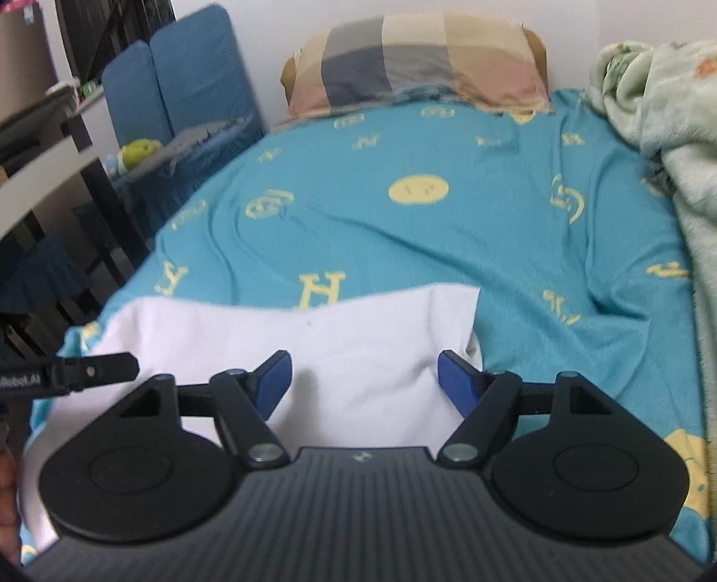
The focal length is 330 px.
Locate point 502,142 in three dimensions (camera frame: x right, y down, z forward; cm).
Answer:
(22.2, -22.1, 47.6)

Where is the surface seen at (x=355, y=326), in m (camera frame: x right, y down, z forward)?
(-0.005, 0.026, 0.183)

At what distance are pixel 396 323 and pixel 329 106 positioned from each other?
73.3 centimetres

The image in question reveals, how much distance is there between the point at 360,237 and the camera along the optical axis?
1.032ft

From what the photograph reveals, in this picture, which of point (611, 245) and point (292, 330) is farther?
point (611, 245)

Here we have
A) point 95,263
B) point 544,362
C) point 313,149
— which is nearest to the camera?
point 544,362

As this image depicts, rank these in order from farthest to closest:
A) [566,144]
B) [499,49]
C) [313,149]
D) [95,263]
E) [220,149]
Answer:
[95,263]
[220,149]
[499,49]
[313,149]
[566,144]

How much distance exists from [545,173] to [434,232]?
22.1 centimetres

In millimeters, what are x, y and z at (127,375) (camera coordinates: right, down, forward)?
(-144, 59, 158)

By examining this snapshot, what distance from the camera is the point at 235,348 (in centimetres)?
19.8

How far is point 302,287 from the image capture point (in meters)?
0.277

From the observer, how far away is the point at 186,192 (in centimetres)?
89.1

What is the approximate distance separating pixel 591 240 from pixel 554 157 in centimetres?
20.1

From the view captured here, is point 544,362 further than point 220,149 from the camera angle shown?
No

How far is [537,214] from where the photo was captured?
0.313 metres

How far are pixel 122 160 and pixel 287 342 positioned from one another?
1184 mm

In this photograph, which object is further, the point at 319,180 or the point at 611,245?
the point at 319,180

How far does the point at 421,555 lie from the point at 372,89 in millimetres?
857

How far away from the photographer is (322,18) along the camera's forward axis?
85.5 cm

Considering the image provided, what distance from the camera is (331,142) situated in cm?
58.2

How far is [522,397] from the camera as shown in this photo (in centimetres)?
8.4

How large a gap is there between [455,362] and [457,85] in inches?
30.76

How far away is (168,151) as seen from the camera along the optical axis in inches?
33.61
